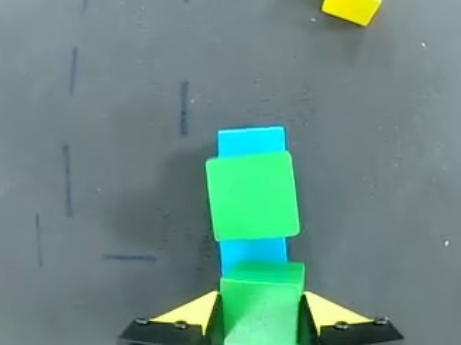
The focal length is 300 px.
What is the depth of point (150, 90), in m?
0.163
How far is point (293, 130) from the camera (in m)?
0.162
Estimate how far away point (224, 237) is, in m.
0.103
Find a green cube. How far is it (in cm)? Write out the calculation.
Pixel: (251, 187)
Opposite edges: (248, 155), (257, 239)
Size in pixels = √((257 − 248)² + (239 − 155)²) = 84 px
Real size ≈ 2.9 cm
Distance from the camera = focal length × real size / size in pixels = 300 × 2.9 / 84 = 10.4 cm
